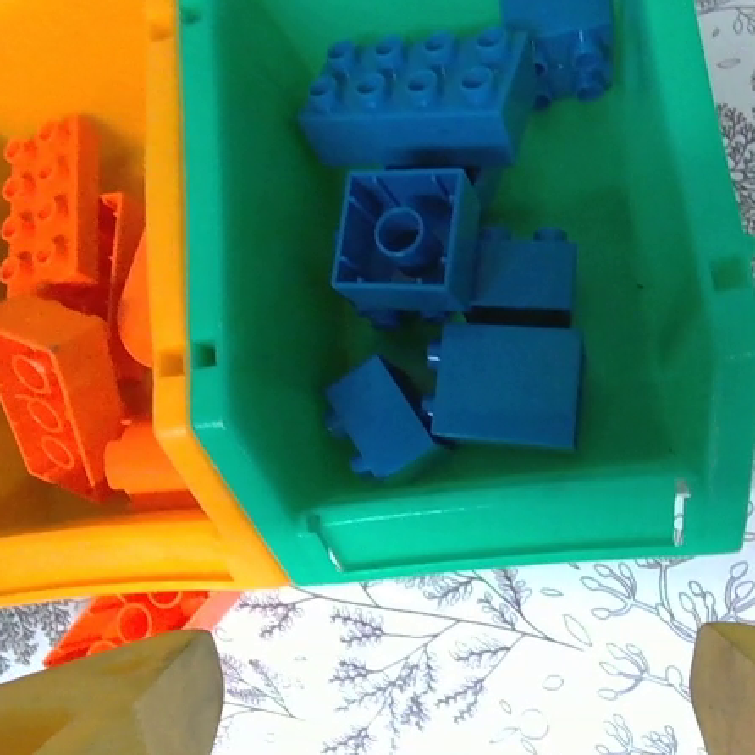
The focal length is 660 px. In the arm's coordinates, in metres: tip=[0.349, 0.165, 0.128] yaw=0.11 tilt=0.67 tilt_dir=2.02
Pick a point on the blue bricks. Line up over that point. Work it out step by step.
Blue bricks: at (402, 237)
Spot straight below the gripper: (547, 588)
Error right in the image ≈ -0.028 m
Error up in the image ≈ 0.094 m
Image right, in the arm's axes = (cos(yaw), sin(yaw)) = (cos(0.11), sin(0.11)) = (0.994, 0.110)
Image up, in the arm's axes = (-sin(yaw), cos(yaw)) = (-0.110, 0.994)
Move = error right * image right + error up * image up = -0.028 * (0.994, 0.110) + 0.094 * (-0.110, 0.994) = (-0.038, 0.090) m
Goal = tip + move = (0.349, 0.165) + (-0.038, 0.090) = (0.311, 0.255) m
Distance to move = sqrt((-0.038)^2 + 0.090^2) = 0.098 m
Already lined up (within 0.02 m)? 0.098 >= 0.02, so no
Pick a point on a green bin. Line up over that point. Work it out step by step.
Green bin: at (478, 527)
Spot straight below the gripper: (547, 588)
Error right in the image ≈ -0.012 m
Error up in the image ≈ 0.018 m
Image right, in the arm's axes = (cos(yaw), sin(yaw)) = (cos(0.11), sin(0.11)) = (0.994, 0.110)
Image up, in the arm's axes = (-sin(yaw), cos(yaw)) = (-0.110, 0.994)
Move = error right * image right + error up * image up = -0.012 * (0.994, 0.110) + 0.018 * (-0.110, 0.994) = (-0.014, 0.017) m
Goal = tip + move = (0.349, 0.165) + (-0.014, 0.017) = (0.335, 0.182) m
Distance to move = sqrt((-0.014)^2 + 0.017^2) = 0.022 m
Already lined up (within 0.02 m)? 0.022 >= 0.02, so no
